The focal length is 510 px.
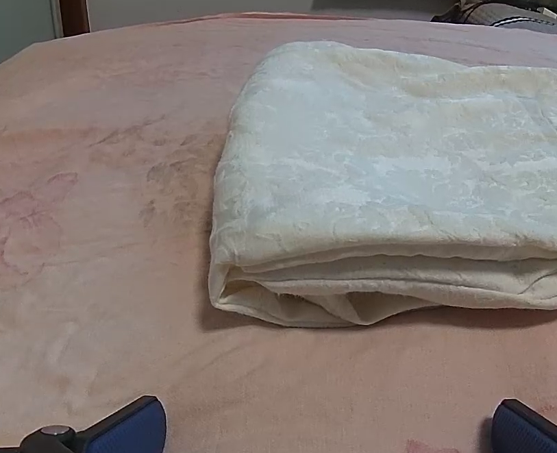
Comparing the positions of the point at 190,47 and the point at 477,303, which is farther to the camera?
the point at 190,47

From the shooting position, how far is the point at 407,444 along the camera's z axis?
0.431ft

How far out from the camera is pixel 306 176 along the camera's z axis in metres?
0.193

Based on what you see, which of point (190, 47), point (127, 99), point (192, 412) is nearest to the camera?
point (192, 412)

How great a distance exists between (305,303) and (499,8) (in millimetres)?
1205

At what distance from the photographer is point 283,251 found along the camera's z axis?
15.6 centimetres

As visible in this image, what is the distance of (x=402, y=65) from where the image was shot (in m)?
0.311

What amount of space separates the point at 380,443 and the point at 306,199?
0.271 ft

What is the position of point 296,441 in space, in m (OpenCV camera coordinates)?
(0.004, 0.060, 0.136)

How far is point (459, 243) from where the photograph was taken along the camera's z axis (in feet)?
0.503

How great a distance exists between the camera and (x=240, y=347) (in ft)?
0.549

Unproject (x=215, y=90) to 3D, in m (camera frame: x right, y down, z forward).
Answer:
(-0.051, -0.108, 0.397)

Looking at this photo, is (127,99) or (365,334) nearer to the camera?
(365,334)

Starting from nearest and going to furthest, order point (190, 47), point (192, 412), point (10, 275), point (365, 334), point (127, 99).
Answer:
point (192, 412) < point (365, 334) < point (10, 275) < point (127, 99) < point (190, 47)

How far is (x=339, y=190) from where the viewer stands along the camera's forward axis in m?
0.182

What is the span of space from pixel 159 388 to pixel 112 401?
1.6cm

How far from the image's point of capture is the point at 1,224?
9.61 inches

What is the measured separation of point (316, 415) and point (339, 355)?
25 millimetres

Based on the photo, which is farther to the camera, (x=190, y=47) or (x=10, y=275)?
(x=190, y=47)

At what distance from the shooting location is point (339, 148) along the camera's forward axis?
23.1 cm

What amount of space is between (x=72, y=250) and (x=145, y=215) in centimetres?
3.9

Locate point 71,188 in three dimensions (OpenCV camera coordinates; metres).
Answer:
(-0.116, -0.023, 0.271)

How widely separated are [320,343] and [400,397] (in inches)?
1.32
